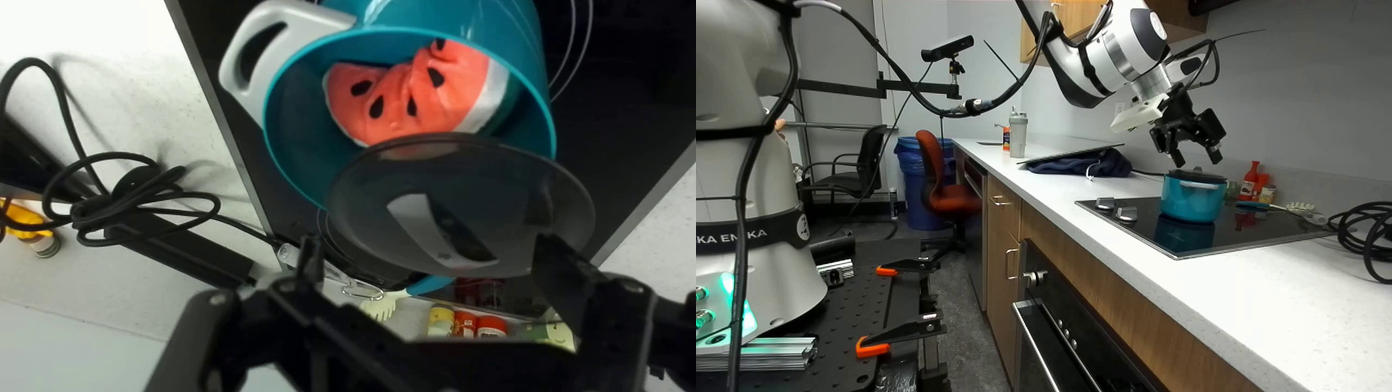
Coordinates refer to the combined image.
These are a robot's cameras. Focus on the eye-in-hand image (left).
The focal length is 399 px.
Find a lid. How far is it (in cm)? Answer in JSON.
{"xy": [462, 212], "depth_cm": 15.3}
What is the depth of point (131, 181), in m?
0.359
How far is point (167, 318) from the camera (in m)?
0.528
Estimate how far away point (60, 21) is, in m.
0.257
